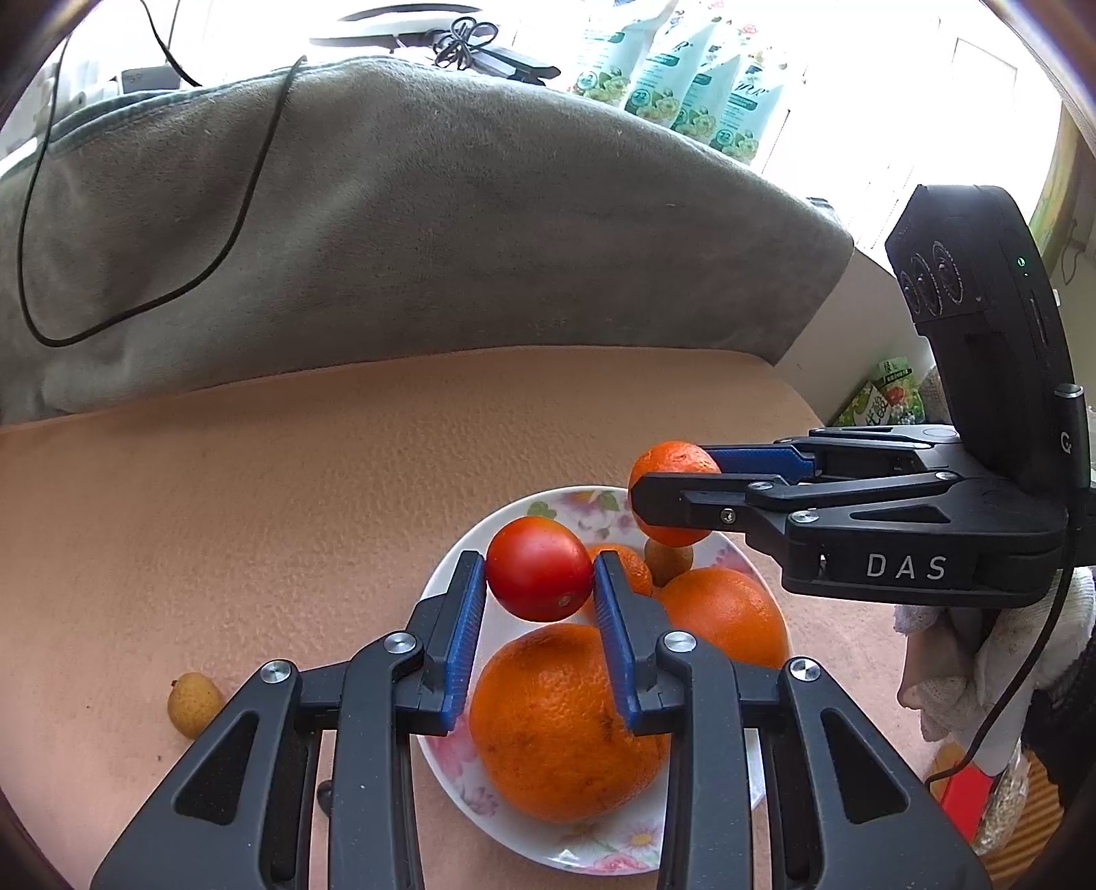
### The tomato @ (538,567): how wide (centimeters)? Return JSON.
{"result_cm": 2.8}

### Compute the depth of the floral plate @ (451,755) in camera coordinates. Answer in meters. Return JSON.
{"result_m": 0.116}

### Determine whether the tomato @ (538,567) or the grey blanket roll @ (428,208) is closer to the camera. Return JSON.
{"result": "tomato"}

